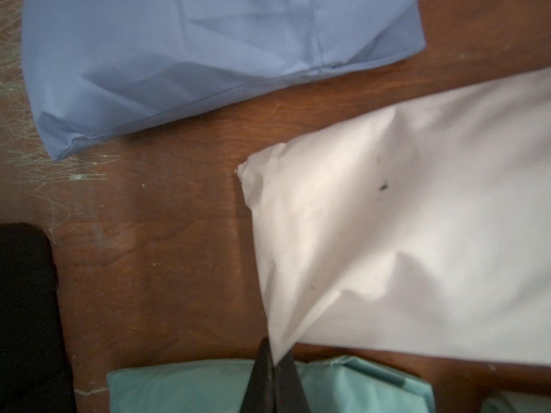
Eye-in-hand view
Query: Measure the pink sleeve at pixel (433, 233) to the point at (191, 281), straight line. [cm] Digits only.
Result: 11
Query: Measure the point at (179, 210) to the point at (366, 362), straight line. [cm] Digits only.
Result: 11
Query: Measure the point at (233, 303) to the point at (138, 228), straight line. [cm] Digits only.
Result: 7
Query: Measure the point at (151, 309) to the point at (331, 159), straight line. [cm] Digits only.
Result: 13
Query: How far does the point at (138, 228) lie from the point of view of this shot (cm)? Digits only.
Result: 14
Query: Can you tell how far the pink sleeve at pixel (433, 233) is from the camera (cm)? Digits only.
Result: 7
